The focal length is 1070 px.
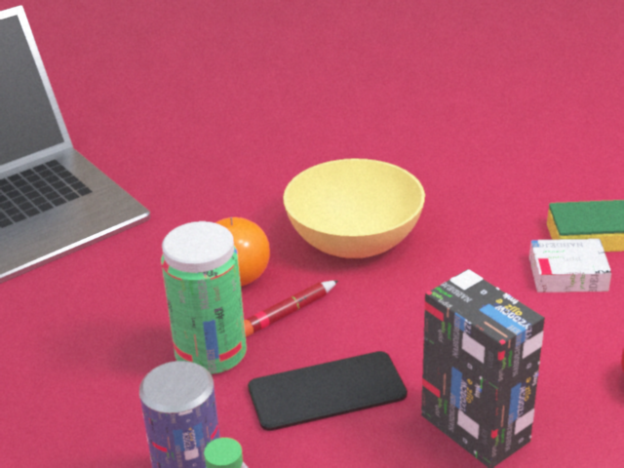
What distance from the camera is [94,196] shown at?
1.410 m

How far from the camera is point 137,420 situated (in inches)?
42.63

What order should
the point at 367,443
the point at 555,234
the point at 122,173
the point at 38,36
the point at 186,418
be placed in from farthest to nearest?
the point at 38,36 → the point at 122,173 → the point at 555,234 → the point at 367,443 → the point at 186,418

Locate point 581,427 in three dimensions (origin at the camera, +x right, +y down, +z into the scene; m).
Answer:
(0.266, 0.191, 1.053)

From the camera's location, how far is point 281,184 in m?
1.440

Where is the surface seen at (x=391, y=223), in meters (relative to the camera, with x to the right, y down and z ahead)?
(0.100, -0.013, 1.337)

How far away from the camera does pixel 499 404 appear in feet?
3.168

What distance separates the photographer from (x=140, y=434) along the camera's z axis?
106.7cm

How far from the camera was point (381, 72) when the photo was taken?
1.703 metres

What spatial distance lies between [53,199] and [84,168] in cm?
8.2

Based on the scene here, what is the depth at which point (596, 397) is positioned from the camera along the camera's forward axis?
1.086 m

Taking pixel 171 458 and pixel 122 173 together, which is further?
pixel 122 173

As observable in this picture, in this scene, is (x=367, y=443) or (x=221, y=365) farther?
(x=221, y=365)

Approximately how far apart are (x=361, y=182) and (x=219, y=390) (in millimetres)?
377

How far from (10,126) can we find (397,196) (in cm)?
54.9

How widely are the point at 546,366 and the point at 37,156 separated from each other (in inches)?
30.43

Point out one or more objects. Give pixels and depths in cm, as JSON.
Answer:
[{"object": "jar", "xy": [204, 295], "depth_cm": 106.7}, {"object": "phone", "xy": [326, 390], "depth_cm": 109.7}]

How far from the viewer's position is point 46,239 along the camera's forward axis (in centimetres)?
133.3
